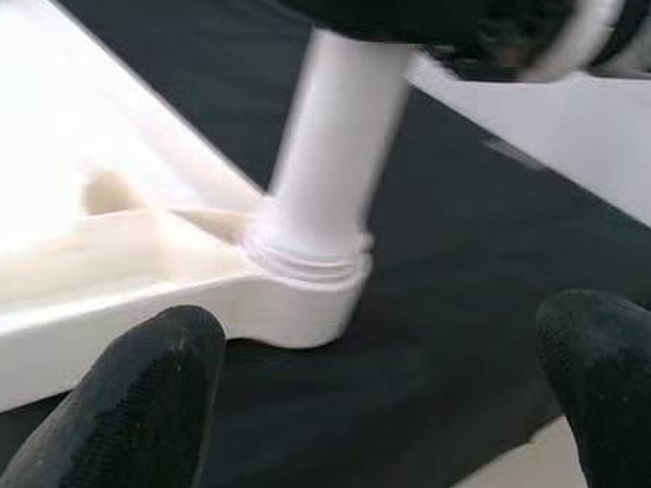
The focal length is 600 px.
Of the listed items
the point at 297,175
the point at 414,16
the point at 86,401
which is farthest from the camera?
the point at 297,175

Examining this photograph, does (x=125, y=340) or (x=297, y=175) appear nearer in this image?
(x=125, y=340)

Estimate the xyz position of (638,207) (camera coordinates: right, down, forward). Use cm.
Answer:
(25.3, -2.9, 47.1)

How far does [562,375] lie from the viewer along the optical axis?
0.296ft

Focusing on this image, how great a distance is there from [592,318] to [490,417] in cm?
22.8

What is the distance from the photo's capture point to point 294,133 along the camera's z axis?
22.1 centimetres

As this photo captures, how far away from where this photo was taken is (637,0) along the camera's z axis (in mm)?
199

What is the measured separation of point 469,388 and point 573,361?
201 mm

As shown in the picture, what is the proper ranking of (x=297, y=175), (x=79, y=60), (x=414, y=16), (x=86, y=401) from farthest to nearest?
(x=79, y=60)
(x=297, y=175)
(x=414, y=16)
(x=86, y=401)

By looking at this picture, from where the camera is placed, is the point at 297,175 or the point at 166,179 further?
the point at 166,179

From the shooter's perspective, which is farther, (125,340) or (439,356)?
(439,356)

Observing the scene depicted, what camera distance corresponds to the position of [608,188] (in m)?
0.486

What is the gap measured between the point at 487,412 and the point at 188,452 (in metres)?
0.239

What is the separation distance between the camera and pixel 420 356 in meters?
0.271

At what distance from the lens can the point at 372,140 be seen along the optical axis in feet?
0.699

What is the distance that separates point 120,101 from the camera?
37.1 cm

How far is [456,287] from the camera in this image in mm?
321

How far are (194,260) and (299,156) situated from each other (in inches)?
2.36

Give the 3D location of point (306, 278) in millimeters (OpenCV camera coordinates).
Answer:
(-7, 14, 232)

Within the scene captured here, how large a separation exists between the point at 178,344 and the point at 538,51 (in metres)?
0.164

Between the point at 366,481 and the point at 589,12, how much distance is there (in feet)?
0.645

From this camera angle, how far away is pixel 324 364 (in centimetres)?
24.7

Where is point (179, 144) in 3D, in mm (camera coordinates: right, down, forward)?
(-78, -53, 324)
